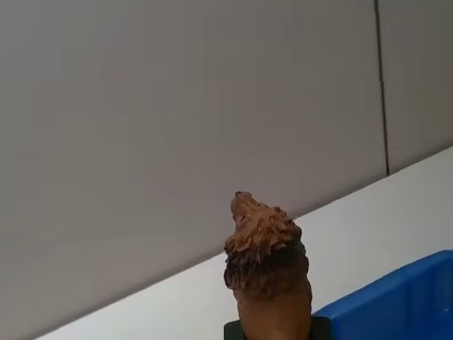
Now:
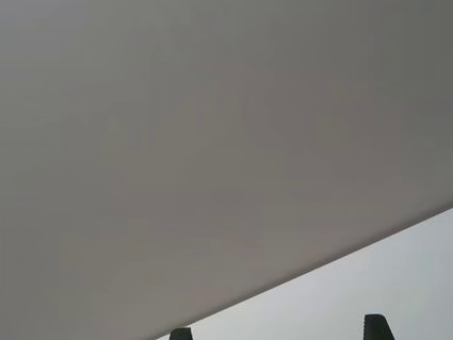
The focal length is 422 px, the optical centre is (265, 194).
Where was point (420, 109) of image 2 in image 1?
[222, 145]
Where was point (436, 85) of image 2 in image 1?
[237, 124]
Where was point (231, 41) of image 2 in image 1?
[5, 55]
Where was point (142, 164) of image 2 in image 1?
out of view
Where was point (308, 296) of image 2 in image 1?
[101, 337]
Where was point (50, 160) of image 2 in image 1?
out of view
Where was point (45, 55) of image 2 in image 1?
out of view
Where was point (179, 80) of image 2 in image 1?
out of view
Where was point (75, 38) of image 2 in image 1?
out of view
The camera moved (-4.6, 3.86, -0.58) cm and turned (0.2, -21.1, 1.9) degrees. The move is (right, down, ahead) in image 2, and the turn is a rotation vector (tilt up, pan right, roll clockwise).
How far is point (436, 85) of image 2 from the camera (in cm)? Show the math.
Same point in image 1: (237, 124)
Lens distortion: small
With the camera's turn undone = (237, 124) rotated by (-0.2, 21.1, -1.9) degrees = (394, 121)
Parallax in x = 394 - 436 = -42 px
Pixels from centre = 394 - 265 = 129 px
Depth = (focal length * move right - pixels from centre * move ahead) / parallax = (422 * (-4.6) - 129 * (-0.58)) / (-42) = (-1941.2 - (-74.82)) / (-42) = -1866.38 / (-42) = 44.4 cm
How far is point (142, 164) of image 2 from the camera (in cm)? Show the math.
Same point in image 1: out of view, so can't triangulate
Estimated depth: about 43.0 cm
